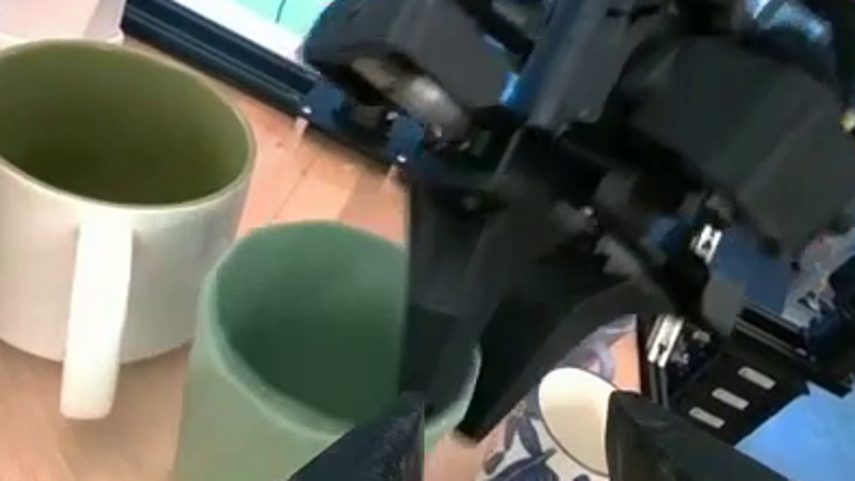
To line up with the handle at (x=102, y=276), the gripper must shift left.
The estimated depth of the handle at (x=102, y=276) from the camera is 22 centimetres.
